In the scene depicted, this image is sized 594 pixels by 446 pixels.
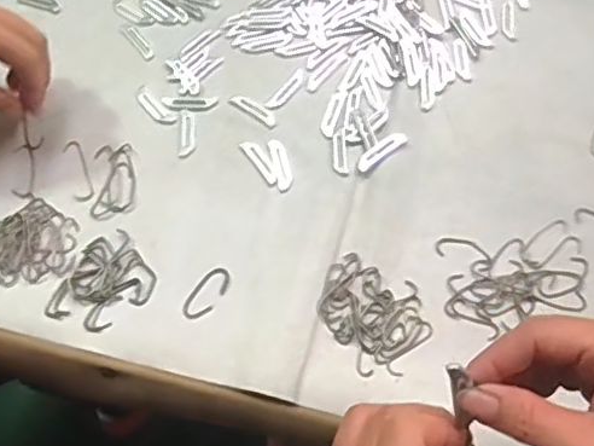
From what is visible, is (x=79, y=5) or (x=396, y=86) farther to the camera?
(x=79, y=5)

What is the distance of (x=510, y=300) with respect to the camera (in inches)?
17.17

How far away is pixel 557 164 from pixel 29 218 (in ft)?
1.221

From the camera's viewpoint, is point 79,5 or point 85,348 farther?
point 79,5

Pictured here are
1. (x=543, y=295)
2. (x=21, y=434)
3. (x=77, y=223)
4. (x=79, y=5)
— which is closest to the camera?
(x=543, y=295)

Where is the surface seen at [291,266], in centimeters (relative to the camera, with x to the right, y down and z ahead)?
(-0.3, 2.9, 46.0)

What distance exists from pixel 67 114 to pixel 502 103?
326 millimetres

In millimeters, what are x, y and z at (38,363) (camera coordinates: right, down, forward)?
(-164, 88, 450)

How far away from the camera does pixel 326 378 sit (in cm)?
42.7

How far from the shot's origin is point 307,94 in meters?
0.513

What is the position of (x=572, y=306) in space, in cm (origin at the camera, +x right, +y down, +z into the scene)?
(17.8, 5.3, 43.4)

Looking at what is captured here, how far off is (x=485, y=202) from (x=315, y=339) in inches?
5.93

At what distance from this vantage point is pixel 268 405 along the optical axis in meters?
0.420

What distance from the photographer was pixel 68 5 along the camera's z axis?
56.3cm

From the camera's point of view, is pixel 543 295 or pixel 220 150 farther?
pixel 220 150

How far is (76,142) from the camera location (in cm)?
50.8

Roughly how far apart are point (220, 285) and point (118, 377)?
0.085 meters

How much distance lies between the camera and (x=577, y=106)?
0.495 metres

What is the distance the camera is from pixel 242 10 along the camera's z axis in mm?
553

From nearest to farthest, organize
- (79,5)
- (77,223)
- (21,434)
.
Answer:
(77,223)
(79,5)
(21,434)

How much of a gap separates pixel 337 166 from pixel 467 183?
0.093 metres

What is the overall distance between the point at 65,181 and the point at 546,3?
1.298 feet

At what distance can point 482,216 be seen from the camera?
46.3 centimetres
